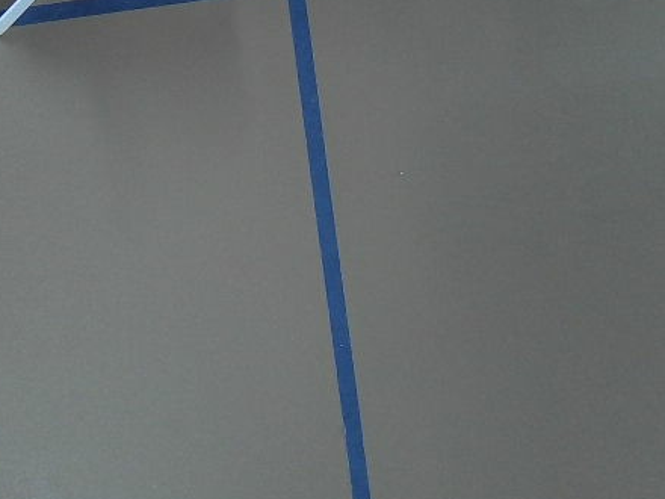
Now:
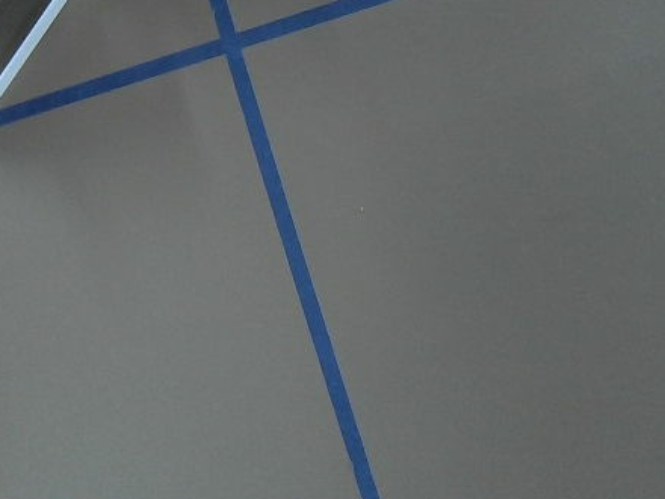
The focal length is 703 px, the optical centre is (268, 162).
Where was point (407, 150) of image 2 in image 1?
[457, 122]
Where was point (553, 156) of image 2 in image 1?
[606, 154]
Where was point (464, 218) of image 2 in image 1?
[503, 202]
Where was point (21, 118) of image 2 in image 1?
[61, 19]
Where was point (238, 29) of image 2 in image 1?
out of view
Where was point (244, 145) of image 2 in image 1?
[289, 88]
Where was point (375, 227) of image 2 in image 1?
[410, 196]
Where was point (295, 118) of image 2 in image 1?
[347, 69]
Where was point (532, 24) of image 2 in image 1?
[610, 14]
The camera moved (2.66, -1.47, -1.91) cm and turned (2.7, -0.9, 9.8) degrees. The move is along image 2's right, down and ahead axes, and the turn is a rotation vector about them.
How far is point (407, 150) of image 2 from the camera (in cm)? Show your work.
In image 1: (457, 122)
Lens distortion: small
Corrected for the turn = (457, 122) rotated by (-2.7, 0.9, -9.8) degrees = (462, 122)
Disparity in x = 462 - 407 = 55 px
Pixels from centre = 462 - 268 = 194 px
Depth = (focal length * move right - pixels from centre * move ahead) / disparity = (703 * 2.66 - 194 * (-1.91)) / 55 = (1869.98 - (-370.54)) / 55 = 2240.52 / 55 = 40.7 cm
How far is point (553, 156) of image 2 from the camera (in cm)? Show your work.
In image 1: (606, 154)
Lens distortion: small
Corrected for the turn = (606, 154) rotated by (-2.7, 0.9, -9.8) degrees = (616, 128)
Disparity in x = 616 - 553 = 63 px
Pixels from centre = 616 - 268 = 348 px
Depth = (focal length * move right - pixels from centre * move ahead) / disparity = (703 * 2.66 - 348 * (-1.91)) / 63 = (1869.98 - (-664.68)) / 63 = 2534.66 / 63 = 40.2 cm
